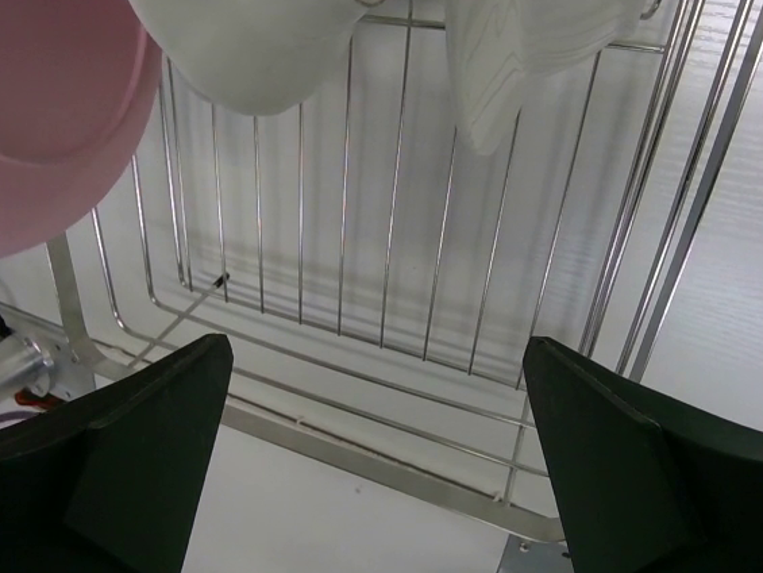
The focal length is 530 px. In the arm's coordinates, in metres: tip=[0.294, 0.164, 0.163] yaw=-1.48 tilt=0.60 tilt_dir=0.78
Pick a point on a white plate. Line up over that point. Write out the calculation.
White plate: at (536, 6)
Spot straight below the gripper: (499, 196)
Offset right in the image ≈ 0.031 m
Offset up in the image ≈ 0.088 m
Image right, in the arm's axes = (cos(yaw), sin(yaw)) = (cos(-1.48), sin(-1.48)) = (0.091, -0.996)
Image up, in the arm's axes = (-sin(yaw), cos(yaw)) = (0.996, 0.091)
Move = offset right × image right + offset up × image up = 0.031 × (0.091, -0.996) + 0.088 × (0.996, 0.091) = (0.090, -0.023) m
New position = tip + move = (0.294, 0.164) + (0.090, -0.023) = (0.384, 0.141) m
Length of the move = √(0.090² + (-0.023)²) = 0.093 m
Already lined up (within 0.02 m)? 0.093 ≥ 0.02, so no
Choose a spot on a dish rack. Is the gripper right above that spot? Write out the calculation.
Dish rack: at (377, 266)
Spot straight below the gripper: (499, 196)
Offset right in the image ≈ -0.074 m
Offset up in the image ≈ -0.054 m
Image right, in the arm's axes = (cos(yaw), sin(yaw)) = (cos(-1.48), sin(-1.48)) = (0.091, -0.996)
Image up, in the arm's axes = (-sin(yaw), cos(yaw)) = (0.996, 0.091)
Move = offset right × image right + offset up × image up = -0.074 × (0.091, -0.996) + (-0.054) × (0.996, 0.091) = (-0.061, 0.069) m
New position = tip + move = (0.294, 0.164) + (-0.061, 0.069) = (0.233, 0.233) m
Length of the move = √((-0.061)² + 0.069²) = 0.092 m
Lined up (within 0.02 m)? 0.092 ≥ 0.02, so no
